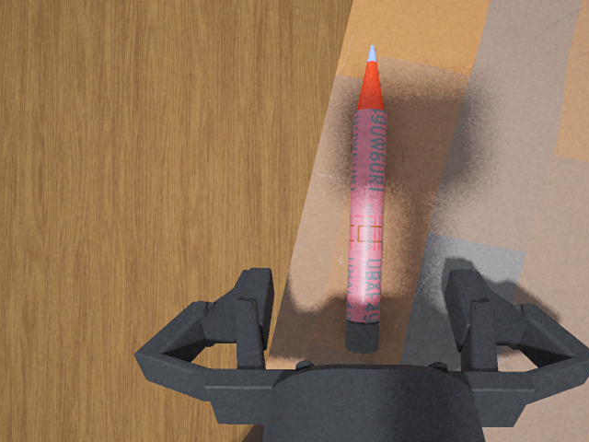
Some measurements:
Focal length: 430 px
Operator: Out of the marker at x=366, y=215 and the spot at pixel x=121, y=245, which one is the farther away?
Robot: The farther one is the spot at pixel x=121, y=245.
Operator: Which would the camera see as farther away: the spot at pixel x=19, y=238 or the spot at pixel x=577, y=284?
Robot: The spot at pixel x=19, y=238 is the farther one.
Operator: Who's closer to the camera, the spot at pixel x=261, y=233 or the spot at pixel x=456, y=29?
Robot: That would be the spot at pixel x=456, y=29.
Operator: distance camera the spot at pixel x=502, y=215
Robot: Around 170mm.
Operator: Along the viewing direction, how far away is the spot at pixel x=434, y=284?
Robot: 175mm, roughly.
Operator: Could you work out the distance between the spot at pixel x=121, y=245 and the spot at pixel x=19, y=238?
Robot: approx 266mm
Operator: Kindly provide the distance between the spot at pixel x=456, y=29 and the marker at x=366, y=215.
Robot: 88mm or so.
